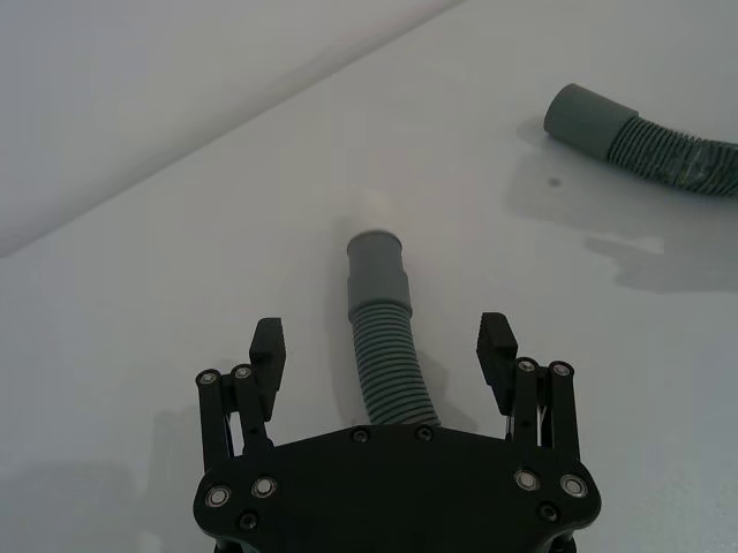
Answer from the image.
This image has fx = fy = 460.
Q1. How far back from the lens is the point at 204,336, in centimeters?
A1. 22.3 cm.

Q2. What's the spatial distance between the point at 254,72 and the point at 195,163, in centimeters?
A2. 8.9 cm.

Q3. How far back from the lens is the point at 164,328, in centimeters?
A3. 22.7 cm.

Q4. Now determine: the point at 254,72 or the point at 303,394, which is farther from the camera?
A4. The point at 254,72.

Q5. How much distance lies between the point at 204,336 and the point at 735,438, point to point, in centimeters?
A5. 23.0 cm.

